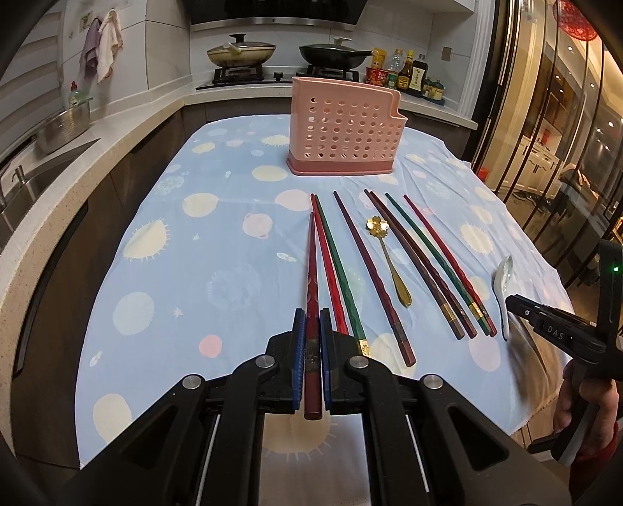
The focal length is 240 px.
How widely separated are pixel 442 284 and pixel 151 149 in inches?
27.29

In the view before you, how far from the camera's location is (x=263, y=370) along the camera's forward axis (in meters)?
0.068

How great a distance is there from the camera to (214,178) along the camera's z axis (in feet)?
1.064

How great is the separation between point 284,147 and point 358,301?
32.8cm

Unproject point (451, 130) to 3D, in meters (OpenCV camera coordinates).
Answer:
(0.668, -0.586, 0.898)

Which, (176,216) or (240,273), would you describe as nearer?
(240,273)

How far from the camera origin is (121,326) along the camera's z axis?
159 mm

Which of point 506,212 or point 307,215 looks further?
point 506,212

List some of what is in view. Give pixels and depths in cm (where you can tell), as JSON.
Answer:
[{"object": "blue patterned cloth", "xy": [195, 273], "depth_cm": 21.1}, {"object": "dark red chopstick", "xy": [312, 265], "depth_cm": 22.7}, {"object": "sink", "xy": [35, 175]}, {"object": "gold flower spoon", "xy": [388, 257], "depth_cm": 25.0}, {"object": "pink perforated utensil holder", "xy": [347, 129], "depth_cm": 30.9}]

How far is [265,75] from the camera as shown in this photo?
0.948 metres

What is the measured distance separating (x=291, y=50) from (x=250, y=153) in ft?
3.654

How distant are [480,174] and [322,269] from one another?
5.312 ft

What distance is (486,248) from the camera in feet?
0.932

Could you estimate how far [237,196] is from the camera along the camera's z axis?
298 mm

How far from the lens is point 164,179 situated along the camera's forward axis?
319 mm

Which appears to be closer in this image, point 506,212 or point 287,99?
point 506,212

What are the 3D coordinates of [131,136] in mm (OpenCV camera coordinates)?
(-391, -252, 361)

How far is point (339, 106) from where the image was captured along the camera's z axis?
0.921 ft
